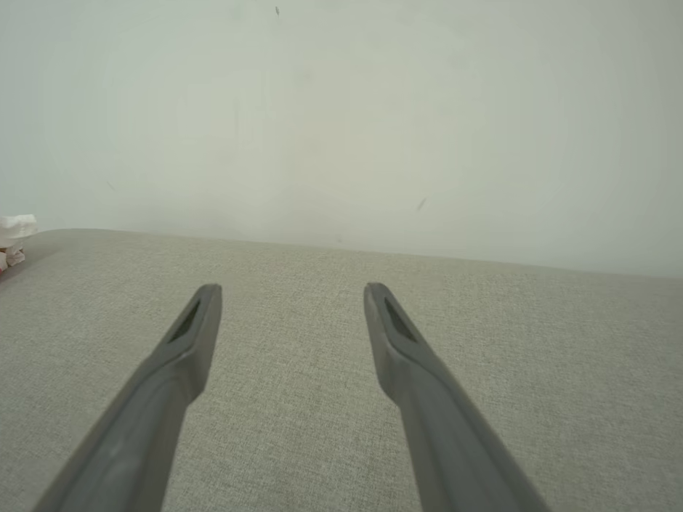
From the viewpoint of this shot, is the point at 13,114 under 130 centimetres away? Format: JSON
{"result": true}
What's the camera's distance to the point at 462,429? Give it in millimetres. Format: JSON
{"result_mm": 66}
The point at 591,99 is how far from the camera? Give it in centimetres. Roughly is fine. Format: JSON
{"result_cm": 38}
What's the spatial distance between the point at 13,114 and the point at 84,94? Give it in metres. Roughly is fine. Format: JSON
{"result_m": 0.20}
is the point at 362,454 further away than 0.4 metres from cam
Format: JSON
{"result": false}
